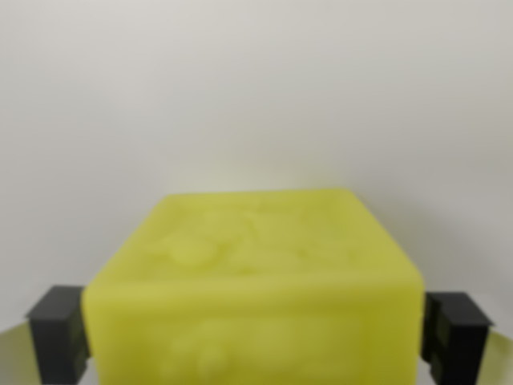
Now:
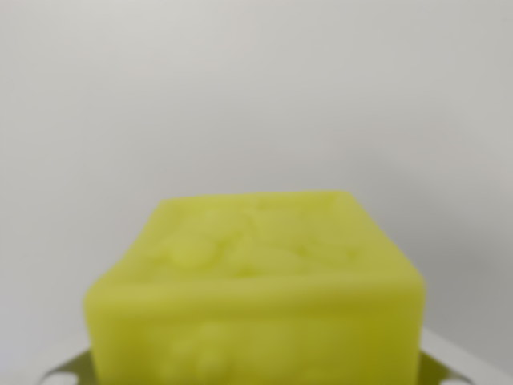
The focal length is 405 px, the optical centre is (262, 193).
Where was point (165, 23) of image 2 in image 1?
out of view
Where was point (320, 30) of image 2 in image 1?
out of view
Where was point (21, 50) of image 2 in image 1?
out of view
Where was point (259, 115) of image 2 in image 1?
[256, 174]
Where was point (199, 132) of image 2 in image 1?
[99, 218]
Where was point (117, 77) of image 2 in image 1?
out of view
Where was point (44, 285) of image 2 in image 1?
out of view
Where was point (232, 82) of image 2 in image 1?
[180, 88]
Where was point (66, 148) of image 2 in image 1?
out of view
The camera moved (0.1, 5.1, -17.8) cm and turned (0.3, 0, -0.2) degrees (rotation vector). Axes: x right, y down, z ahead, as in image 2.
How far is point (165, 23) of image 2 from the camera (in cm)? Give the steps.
In image 1: out of view, so can't triangulate
Depth: about 27.0 cm
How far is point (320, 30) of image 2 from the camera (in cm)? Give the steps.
In image 1: out of view, so can't triangulate
Depth: about 26.9 cm
